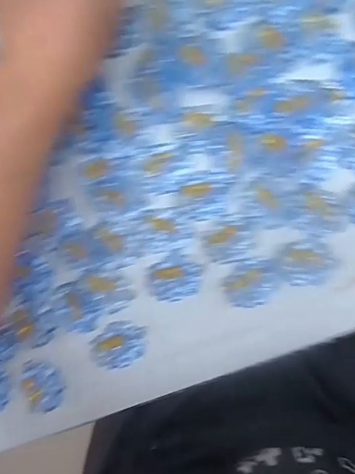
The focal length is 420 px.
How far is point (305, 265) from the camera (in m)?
0.277
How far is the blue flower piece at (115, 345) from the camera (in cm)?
29.5
